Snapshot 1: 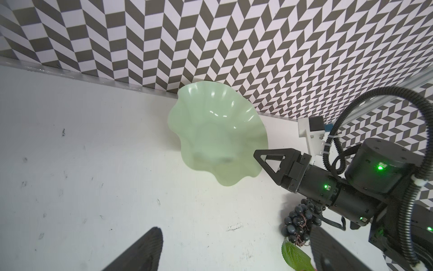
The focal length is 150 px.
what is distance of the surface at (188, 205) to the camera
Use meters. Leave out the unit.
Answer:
0.283
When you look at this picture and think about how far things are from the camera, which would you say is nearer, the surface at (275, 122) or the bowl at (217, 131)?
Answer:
bowl at (217, 131)
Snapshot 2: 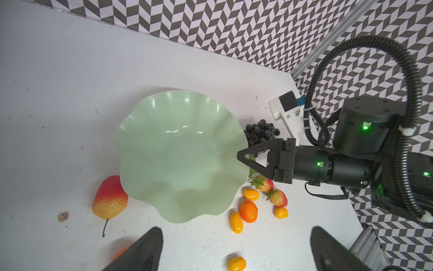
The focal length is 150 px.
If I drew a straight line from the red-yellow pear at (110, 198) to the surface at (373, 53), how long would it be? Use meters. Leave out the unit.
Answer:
0.842
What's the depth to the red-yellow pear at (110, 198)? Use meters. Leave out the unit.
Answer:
0.211
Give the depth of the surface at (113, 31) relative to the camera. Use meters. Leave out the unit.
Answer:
0.338
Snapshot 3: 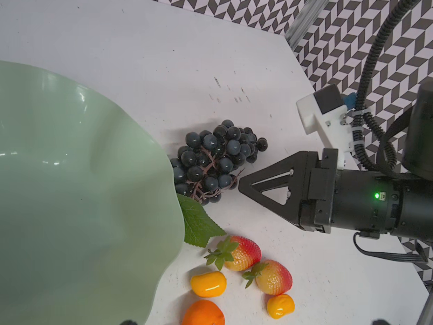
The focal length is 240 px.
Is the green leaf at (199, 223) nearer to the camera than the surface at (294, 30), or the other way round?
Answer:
green leaf at (199, 223)
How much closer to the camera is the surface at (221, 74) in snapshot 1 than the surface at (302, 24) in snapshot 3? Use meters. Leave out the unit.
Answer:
0.289
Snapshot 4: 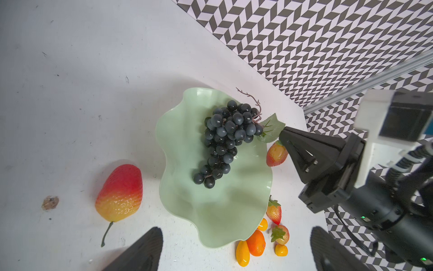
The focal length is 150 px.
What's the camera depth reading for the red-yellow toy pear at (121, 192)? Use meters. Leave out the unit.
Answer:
0.158
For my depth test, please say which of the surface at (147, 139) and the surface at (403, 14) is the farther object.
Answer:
surface at (403, 14)
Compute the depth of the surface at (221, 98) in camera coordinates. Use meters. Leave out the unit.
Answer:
0.260
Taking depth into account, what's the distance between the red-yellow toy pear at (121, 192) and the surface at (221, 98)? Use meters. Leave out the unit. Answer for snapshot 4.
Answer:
0.188
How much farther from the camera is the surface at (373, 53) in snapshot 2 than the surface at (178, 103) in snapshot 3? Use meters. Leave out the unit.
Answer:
0.184
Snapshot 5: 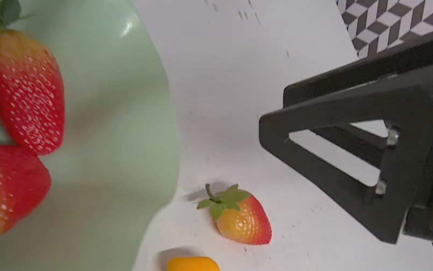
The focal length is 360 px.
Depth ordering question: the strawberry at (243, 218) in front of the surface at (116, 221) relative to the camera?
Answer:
nope
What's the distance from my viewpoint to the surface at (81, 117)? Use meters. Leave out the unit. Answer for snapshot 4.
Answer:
0.170
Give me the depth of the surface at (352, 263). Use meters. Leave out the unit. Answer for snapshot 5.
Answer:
0.379
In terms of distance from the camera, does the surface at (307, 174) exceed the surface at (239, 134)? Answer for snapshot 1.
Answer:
nope
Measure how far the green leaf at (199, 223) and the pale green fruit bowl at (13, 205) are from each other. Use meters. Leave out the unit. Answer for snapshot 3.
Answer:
0.155
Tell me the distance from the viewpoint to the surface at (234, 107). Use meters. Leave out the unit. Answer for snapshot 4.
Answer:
0.255
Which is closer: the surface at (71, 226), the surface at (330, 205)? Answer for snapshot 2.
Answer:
surface at (71, 226)
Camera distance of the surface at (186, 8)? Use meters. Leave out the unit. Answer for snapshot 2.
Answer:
0.388
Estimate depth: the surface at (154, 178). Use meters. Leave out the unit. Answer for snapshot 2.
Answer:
0.253
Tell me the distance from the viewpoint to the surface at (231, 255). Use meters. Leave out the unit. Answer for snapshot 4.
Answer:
0.268
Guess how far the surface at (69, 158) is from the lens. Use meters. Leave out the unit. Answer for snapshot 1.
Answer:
0.228
